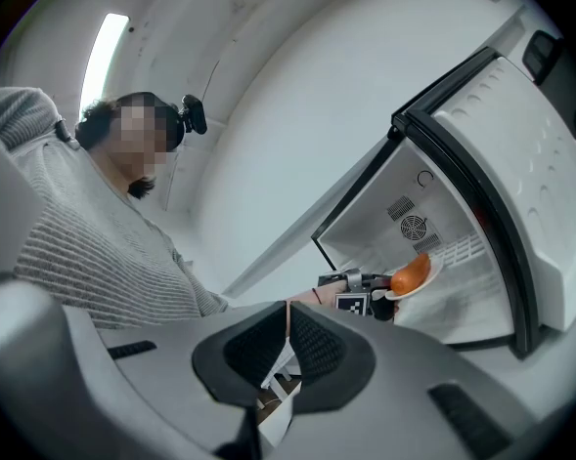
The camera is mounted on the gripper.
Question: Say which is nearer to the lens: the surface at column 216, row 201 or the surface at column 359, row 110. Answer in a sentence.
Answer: When the surface at column 216, row 201 and the surface at column 359, row 110 are compared by distance to the camera, the closer is the surface at column 359, row 110.

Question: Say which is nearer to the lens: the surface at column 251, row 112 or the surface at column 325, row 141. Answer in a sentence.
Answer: When the surface at column 251, row 112 and the surface at column 325, row 141 are compared by distance to the camera, the closer is the surface at column 325, row 141.

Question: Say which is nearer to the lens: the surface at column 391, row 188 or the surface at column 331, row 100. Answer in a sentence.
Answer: When the surface at column 391, row 188 and the surface at column 331, row 100 are compared by distance to the camera, the closer is the surface at column 391, row 188.

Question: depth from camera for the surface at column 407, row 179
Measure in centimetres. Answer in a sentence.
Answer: The surface at column 407, row 179 lies at roughly 34.6 cm from the camera.

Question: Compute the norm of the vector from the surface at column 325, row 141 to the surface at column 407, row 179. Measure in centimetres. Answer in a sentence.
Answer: The actual distance between the surface at column 325, row 141 and the surface at column 407, row 179 is close to 64.4 cm.

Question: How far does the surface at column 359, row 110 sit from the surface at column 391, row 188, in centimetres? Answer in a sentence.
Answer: The surface at column 391, row 188 and the surface at column 359, row 110 are 69.0 cm apart.

